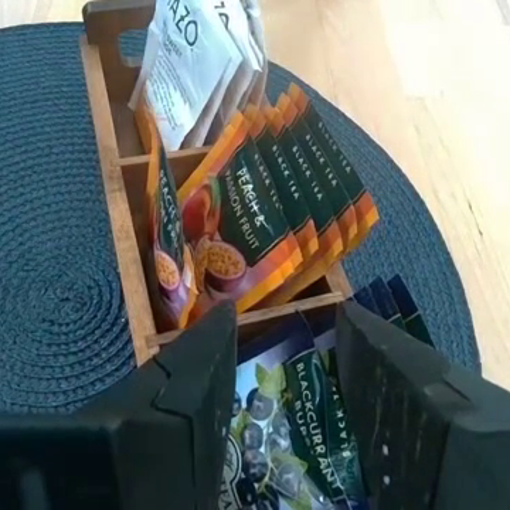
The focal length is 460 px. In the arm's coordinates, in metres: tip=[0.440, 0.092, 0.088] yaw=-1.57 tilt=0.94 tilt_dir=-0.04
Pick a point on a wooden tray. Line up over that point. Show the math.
Wooden tray: at (106, 68)
Spot straight below the gripper: (270, 395)
Offset right in the picture ~ -0.076 m
Offset up in the picture ~ 0.146 m
Picture right, in the arm's axes = (cos(yaw), sin(yaw)) = (cos(-1.57), sin(-1.57)) = (0.001, -1.000)
Picture up, in the arm's axes = (-sin(yaw), cos(yaw)) = (1.000, 0.001)
Move = offset right * picture right + offset up * picture up = -0.076 * (0.001, -1.000) + 0.146 * (1.000, 0.001) = (0.146, 0.076) m
Target = tip + move = (0.440, 0.092) + (0.146, 0.076) = (0.586, 0.168) m
Distance to move = sqrt(0.146**2 + 0.076**2) = 0.165 m
Lined up before the move (within 0.02 m)? 0.165 >= 0.02, so no
